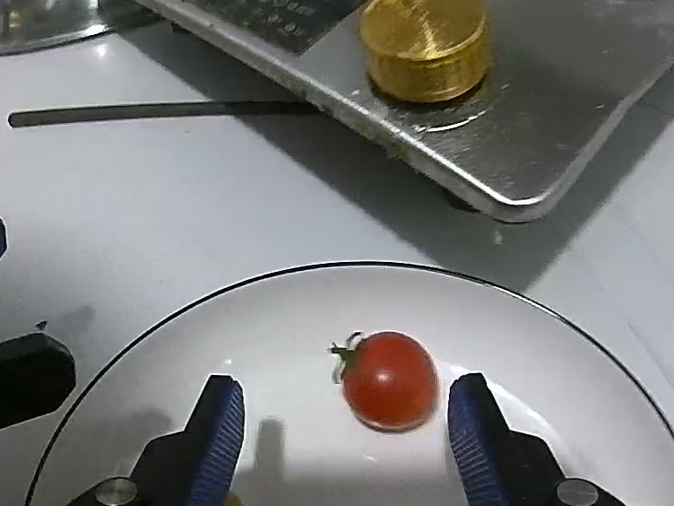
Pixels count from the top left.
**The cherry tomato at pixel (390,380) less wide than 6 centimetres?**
Yes

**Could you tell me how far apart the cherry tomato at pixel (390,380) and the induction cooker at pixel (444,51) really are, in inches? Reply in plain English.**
Straight-line distance, the cherry tomato at pixel (390,380) to the induction cooker at pixel (444,51): 3.6 inches.

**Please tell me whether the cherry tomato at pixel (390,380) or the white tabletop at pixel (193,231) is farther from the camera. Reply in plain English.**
When the cherry tomato at pixel (390,380) and the white tabletop at pixel (193,231) are compared by camera distance, the farther is the white tabletop.

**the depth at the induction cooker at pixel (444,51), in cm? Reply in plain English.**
Measured from the camera, the induction cooker at pixel (444,51) is 14.5 centimetres away.

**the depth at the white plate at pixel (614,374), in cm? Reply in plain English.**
The white plate at pixel (614,374) has a depth from the camera of 14.1 centimetres.

